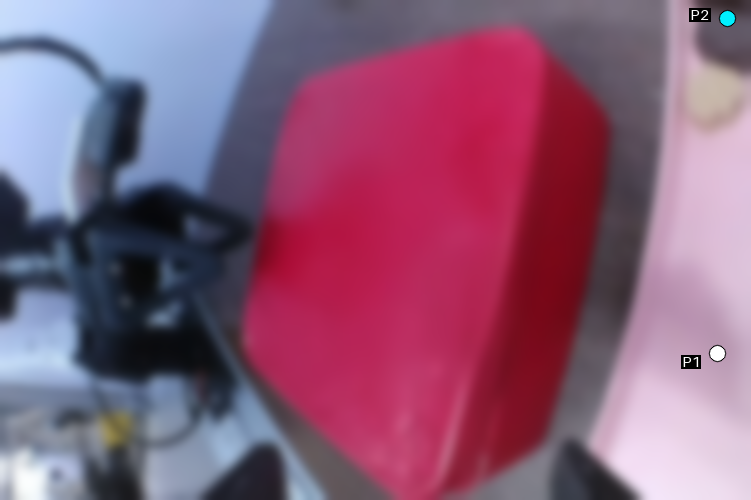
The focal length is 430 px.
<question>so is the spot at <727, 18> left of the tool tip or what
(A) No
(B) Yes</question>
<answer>A</answer>
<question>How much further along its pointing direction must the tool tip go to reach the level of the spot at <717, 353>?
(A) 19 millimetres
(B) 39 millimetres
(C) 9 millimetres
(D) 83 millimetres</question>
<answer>B</answer>
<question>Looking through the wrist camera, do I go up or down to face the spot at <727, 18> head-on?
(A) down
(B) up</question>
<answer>B</answer>
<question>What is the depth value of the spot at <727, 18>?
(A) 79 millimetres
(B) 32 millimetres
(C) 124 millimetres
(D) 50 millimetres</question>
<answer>C</answer>
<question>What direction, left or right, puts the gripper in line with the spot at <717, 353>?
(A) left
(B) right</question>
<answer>B</answer>
